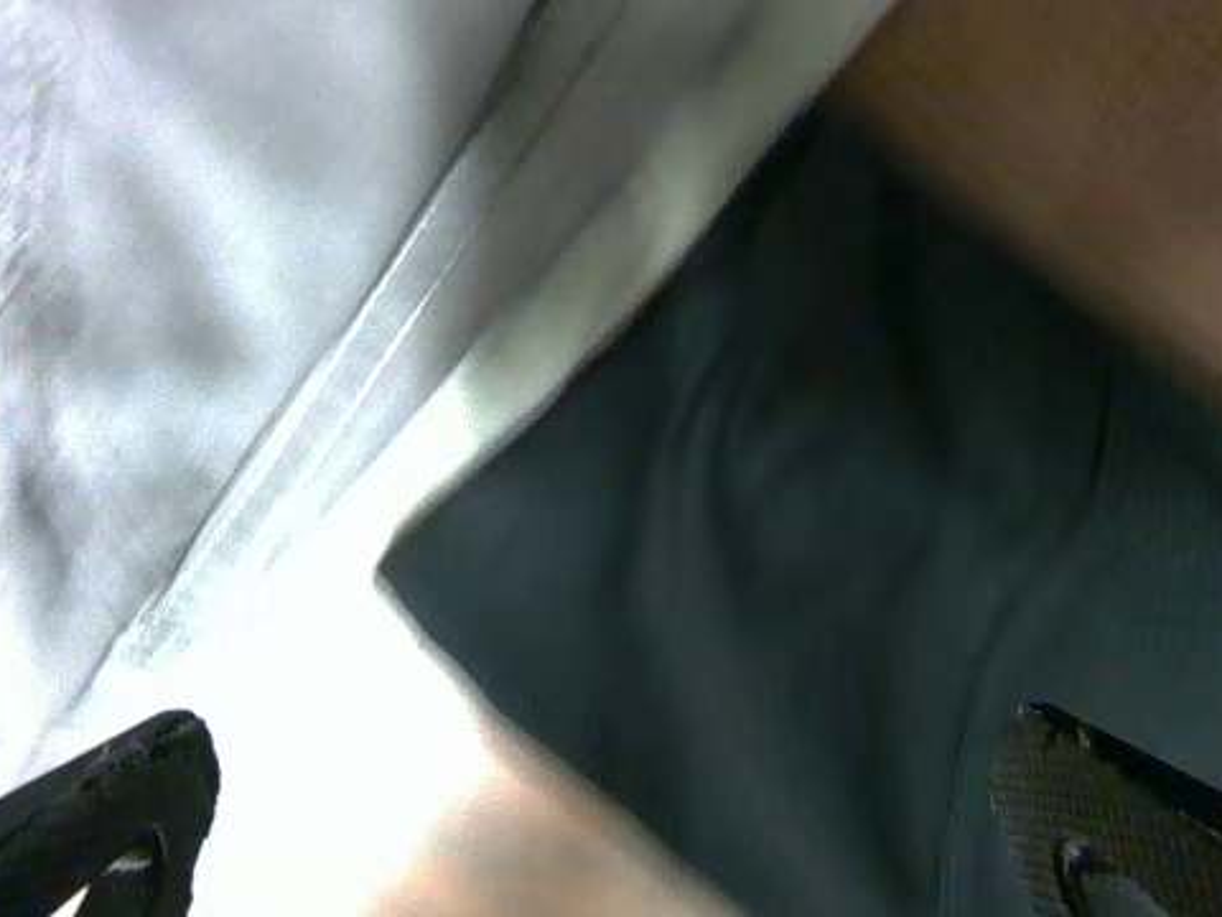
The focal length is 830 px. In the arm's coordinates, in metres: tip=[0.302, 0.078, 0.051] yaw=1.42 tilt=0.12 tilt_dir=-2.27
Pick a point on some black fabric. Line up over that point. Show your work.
Black fabric: pixel (869, 518)
Where the gripper would land: (638, 514)
Error right in the image ≈ 0.041 m
Error up in the image ≈ 0.002 m
Image right, in the arm's axes = (cos(yaw), sin(yaw)) = (cos(1.42), sin(1.42)) = (0.150, 0.989)
Image up, in the arm's axes = (-sin(yaw), cos(yaw)) = (-0.989, 0.150)
Move = error right × image right + error up × image up = 0.041 × (0.150, 0.989) + 0.002 × (-0.989, 0.150) = (0.004, 0.041) m
Target = tip + move = (0.302, 0.078) + (0.004, 0.041) = (0.306, 0.119) m
Distance to move = √(0.004² + 0.041²) = 0.041 m
Lined up before the move (within 0.02 m)? 0.041 ≥ 0.02, so no
